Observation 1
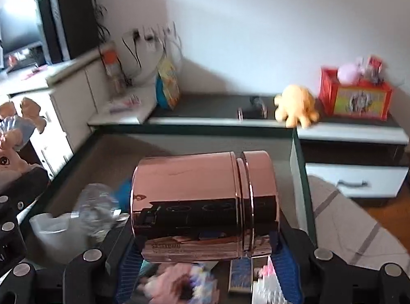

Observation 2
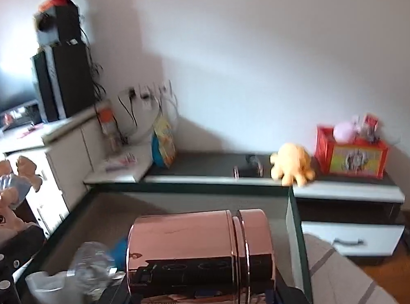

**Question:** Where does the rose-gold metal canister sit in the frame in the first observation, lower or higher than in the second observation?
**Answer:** higher

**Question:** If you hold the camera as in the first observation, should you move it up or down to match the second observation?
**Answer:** up

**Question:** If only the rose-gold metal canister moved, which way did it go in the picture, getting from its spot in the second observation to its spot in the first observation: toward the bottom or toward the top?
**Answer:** toward the top

